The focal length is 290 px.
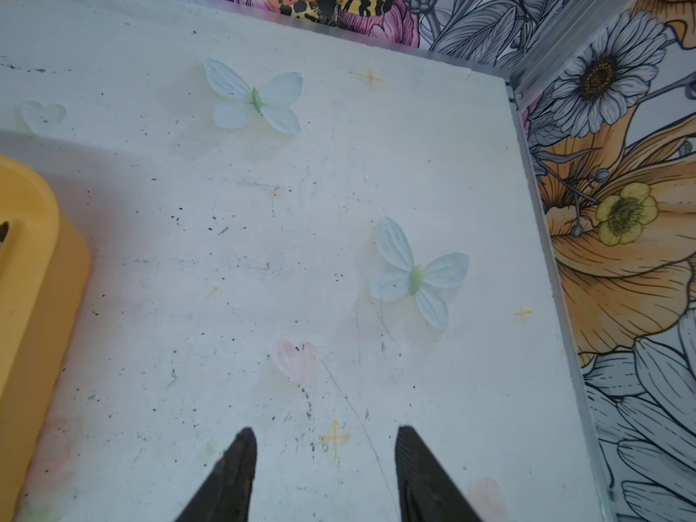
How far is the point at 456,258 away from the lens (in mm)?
324

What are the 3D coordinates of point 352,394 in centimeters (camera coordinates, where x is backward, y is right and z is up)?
(-24.7, 0.2, -10.8)

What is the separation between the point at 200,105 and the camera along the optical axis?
0.957 ft

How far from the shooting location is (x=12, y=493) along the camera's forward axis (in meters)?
0.148

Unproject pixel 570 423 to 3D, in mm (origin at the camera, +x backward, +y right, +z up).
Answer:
(-303, 221, -152)

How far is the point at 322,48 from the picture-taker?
0.364 m

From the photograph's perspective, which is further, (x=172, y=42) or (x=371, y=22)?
(x=371, y=22)

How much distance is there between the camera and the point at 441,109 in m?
0.390

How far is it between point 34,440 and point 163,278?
12.1 cm

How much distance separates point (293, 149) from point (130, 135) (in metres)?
0.151

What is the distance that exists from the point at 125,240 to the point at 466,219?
0.339m

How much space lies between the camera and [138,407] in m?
0.197

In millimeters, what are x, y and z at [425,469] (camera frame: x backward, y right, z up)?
(-72, 19, -49)

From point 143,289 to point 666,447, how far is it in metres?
0.509

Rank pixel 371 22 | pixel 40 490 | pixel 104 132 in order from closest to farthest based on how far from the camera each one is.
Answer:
pixel 40 490 < pixel 104 132 < pixel 371 22

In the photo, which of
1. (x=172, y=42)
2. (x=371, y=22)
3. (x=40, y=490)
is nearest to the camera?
(x=40, y=490)

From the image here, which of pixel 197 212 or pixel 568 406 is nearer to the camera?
pixel 197 212

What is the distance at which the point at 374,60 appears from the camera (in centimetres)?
38.2

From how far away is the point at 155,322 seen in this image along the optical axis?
21.7 cm

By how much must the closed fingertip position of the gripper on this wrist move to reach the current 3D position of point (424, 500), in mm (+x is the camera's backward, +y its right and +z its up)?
(25, 26, 2)

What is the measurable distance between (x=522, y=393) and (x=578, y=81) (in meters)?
0.400

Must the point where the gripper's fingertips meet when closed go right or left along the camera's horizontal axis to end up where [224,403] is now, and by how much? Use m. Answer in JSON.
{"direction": "left", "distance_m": 0.088}

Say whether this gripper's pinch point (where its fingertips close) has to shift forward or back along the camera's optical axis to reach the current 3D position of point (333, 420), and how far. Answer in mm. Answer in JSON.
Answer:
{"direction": "forward", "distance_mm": 145}

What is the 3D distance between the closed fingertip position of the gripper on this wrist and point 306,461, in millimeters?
161

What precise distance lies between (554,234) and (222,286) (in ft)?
1.467

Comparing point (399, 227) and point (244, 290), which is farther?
point (399, 227)

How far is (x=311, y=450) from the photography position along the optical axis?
0.737ft
